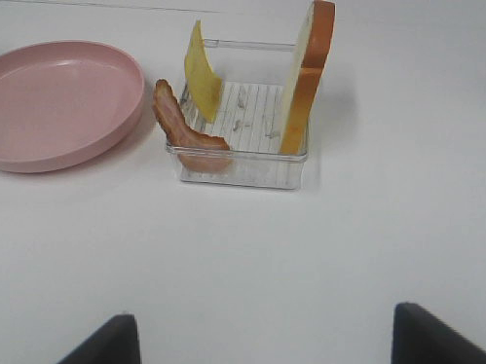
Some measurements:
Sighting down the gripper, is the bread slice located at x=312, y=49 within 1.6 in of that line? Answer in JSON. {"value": false}
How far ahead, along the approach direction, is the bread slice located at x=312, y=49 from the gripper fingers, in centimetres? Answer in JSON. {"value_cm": 33.3}
